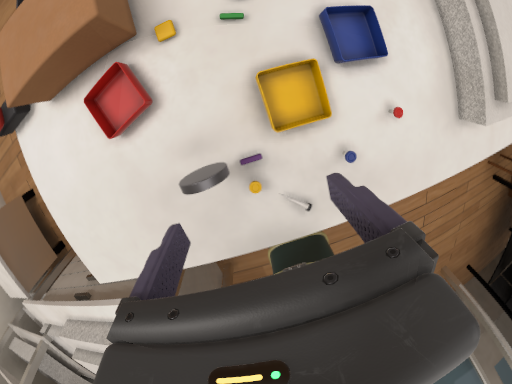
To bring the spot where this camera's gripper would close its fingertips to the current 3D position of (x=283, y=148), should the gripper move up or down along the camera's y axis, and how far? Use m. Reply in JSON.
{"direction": "up", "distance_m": 0.122}

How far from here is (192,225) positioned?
1.951 ft

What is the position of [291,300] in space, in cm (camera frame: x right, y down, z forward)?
(1.0, 2.9, 5.2)

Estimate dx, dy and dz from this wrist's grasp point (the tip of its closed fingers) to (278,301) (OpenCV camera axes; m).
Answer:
(0.007, 0.016, -0.099)

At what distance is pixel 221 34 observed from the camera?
397 millimetres

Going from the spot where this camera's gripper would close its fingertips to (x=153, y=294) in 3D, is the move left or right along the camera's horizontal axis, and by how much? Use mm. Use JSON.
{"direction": "left", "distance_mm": 51}

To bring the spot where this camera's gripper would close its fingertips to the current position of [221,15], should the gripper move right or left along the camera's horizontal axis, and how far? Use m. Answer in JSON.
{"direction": "left", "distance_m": 0.077}

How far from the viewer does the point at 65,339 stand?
641 mm

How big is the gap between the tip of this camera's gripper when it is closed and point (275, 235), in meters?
0.49

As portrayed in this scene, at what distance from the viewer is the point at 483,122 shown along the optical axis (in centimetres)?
38.0

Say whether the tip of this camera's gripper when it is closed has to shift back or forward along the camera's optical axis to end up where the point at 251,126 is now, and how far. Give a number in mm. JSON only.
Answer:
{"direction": "forward", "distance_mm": 341}

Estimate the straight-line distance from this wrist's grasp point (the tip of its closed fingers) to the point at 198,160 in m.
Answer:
0.41

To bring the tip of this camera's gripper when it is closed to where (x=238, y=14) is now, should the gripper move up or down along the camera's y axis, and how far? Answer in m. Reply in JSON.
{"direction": "up", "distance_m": 0.415}

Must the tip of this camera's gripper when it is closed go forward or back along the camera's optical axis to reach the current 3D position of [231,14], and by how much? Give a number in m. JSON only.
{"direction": "forward", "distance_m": 0.214}

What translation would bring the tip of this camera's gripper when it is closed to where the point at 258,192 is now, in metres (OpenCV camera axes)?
(0.007, -0.013, 0.362)

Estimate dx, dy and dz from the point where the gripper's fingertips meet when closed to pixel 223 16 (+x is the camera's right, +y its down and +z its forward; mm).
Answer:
(-72, -410, 215)

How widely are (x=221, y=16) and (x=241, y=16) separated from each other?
0.04 metres

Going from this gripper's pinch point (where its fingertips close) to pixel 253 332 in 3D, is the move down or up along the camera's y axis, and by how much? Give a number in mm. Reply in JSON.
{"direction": "down", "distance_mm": 22}
